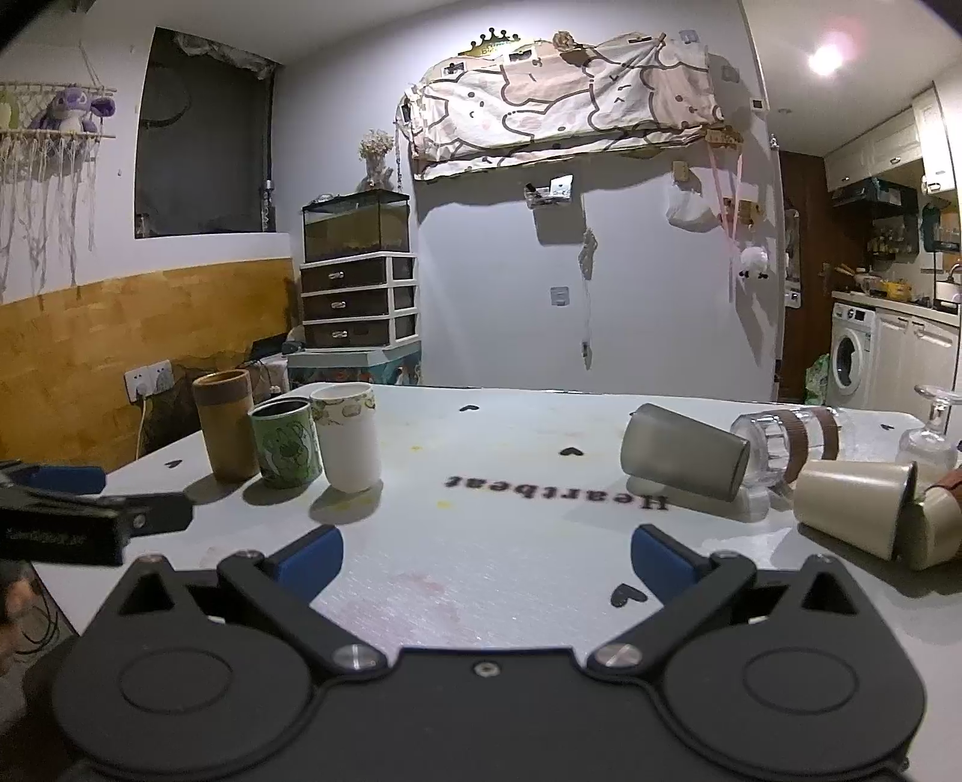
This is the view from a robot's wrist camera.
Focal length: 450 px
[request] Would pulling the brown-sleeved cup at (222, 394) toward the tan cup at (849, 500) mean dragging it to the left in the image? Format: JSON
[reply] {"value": "no"}
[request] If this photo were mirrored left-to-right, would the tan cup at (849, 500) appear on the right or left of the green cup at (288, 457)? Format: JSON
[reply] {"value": "left"}
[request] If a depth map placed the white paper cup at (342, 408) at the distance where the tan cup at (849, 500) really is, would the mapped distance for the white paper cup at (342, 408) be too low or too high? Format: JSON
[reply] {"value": "too low"}
